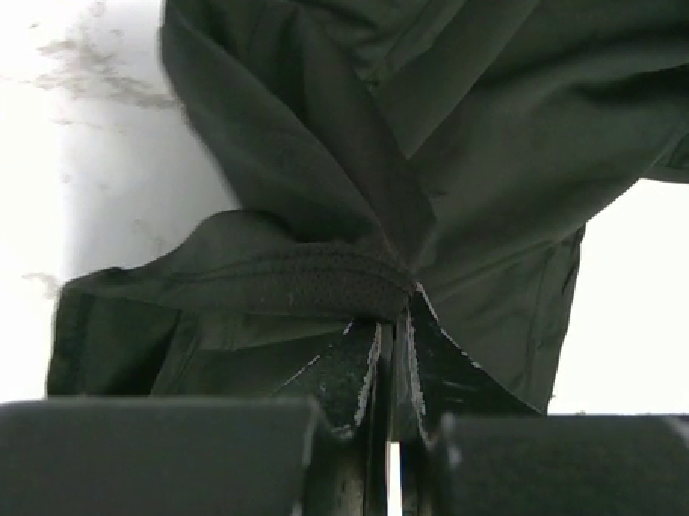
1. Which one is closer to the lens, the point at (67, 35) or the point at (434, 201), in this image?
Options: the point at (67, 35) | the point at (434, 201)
the point at (67, 35)
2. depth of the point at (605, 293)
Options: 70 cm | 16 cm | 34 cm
34 cm
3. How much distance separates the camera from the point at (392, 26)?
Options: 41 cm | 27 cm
27 cm
